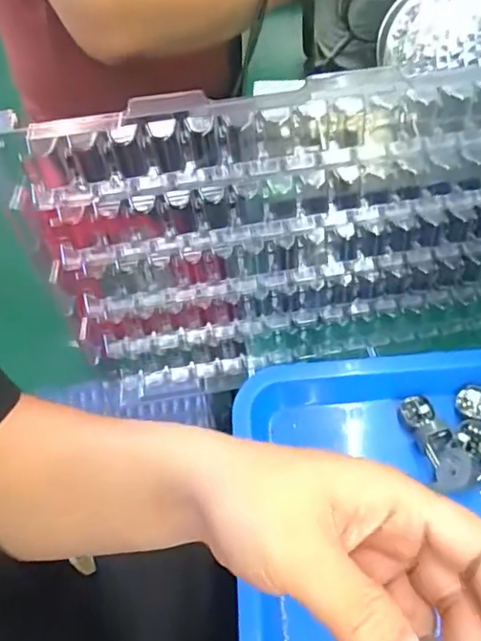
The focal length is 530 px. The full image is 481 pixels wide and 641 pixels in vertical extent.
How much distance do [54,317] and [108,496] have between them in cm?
180.9

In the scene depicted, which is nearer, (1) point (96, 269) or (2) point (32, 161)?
(2) point (32, 161)

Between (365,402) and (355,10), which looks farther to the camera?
(355,10)

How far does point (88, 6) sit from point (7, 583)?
1.786 ft

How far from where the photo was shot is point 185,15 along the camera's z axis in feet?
1.951

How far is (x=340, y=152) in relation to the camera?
29.8 centimetres

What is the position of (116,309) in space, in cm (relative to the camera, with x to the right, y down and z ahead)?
(-7.9, -0.7, 35.5)

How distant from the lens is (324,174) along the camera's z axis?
0.303 metres

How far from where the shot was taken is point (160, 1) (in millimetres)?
577

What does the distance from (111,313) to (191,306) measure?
0.054 meters

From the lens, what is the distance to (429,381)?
0.403 meters

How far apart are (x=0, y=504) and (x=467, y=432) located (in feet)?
1.010

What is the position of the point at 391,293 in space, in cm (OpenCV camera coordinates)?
(11.5, -2.0, 39.3)

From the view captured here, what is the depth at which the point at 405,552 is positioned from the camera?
223mm

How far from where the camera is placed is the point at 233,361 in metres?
0.421

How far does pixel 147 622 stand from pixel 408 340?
1.031 feet

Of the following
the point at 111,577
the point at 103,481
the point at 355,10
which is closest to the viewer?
the point at 103,481

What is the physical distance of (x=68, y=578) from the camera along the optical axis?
0.410 meters

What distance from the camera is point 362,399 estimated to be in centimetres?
41.2

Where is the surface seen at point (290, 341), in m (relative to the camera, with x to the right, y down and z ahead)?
(0.041, 0.017, 0.421)

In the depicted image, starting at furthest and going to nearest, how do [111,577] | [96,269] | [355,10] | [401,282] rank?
[355,10], [111,577], [401,282], [96,269]

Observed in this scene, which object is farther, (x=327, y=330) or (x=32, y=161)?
(x=327, y=330)

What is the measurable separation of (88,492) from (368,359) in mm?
218
